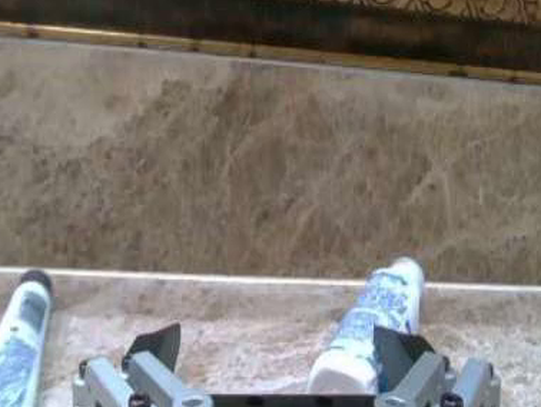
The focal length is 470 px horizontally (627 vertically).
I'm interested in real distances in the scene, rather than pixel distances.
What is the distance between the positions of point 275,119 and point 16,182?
18.0cm

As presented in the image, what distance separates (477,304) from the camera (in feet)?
1.149

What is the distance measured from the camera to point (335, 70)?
1.070 feet

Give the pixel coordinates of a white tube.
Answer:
[369,330]

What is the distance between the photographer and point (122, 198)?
1.061 feet

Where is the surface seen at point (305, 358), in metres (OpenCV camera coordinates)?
(0.020, 0.068, 0.277)

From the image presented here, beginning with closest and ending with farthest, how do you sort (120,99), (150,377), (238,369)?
(150,377)
(238,369)
(120,99)

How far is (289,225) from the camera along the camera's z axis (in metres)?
0.344

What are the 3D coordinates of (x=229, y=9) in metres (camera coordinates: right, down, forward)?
(-0.027, -0.095, 0.302)

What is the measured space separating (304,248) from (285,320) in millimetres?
54

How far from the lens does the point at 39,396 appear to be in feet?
0.743

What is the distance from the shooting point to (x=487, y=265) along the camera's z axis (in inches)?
14.72

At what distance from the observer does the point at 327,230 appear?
13.75 inches

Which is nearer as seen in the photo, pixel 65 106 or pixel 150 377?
pixel 150 377

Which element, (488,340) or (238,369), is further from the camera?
(488,340)

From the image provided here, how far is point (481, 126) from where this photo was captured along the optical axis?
13.76 inches

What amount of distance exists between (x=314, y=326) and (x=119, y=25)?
0.636 ft

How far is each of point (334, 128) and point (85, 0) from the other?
0.583 feet
